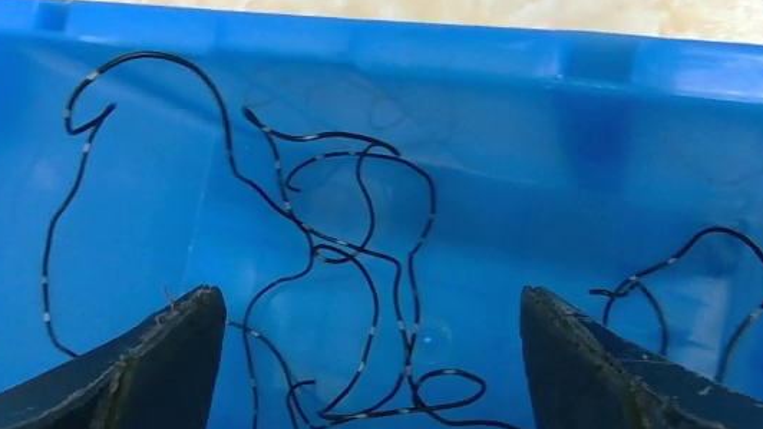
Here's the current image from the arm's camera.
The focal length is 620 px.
| side offset from the jaws to the blue bin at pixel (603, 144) | 5.4 centimeters right. |
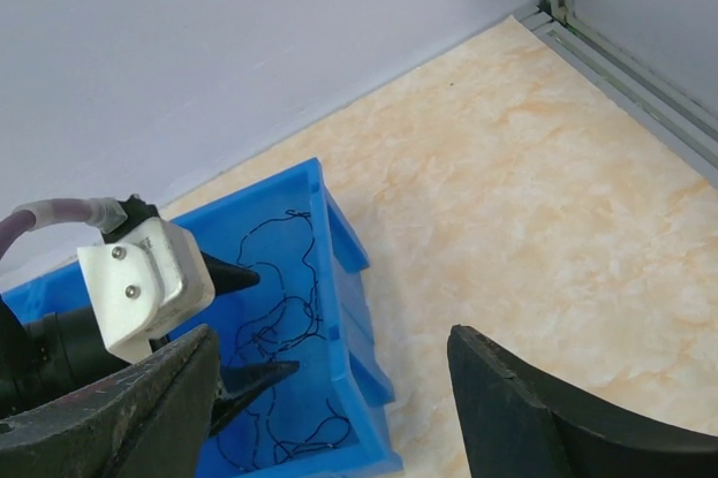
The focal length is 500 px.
| side offset from the jaws to the blue bin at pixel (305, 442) | 3.0 centimeters left. |
